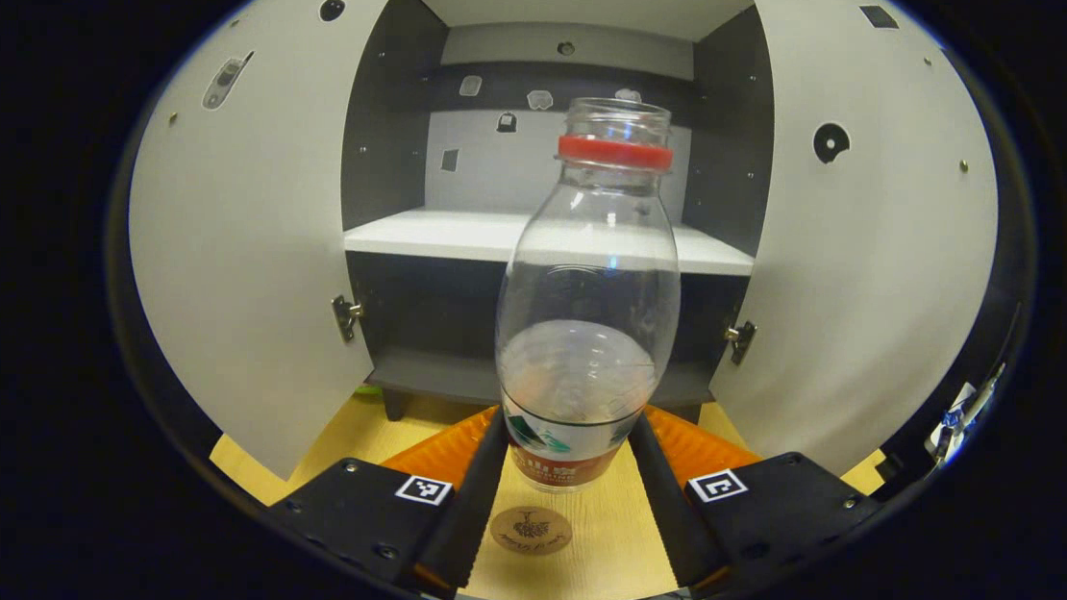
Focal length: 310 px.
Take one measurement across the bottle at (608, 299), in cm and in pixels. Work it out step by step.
Physical size ≈ 5.3 cm
Edges: (504, 280), (677, 313)
Size in the image = √((677 − 504)² + (313 − 280)²) = 176 px
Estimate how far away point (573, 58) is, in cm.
45.4
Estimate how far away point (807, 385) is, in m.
0.184
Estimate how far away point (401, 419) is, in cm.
36.4
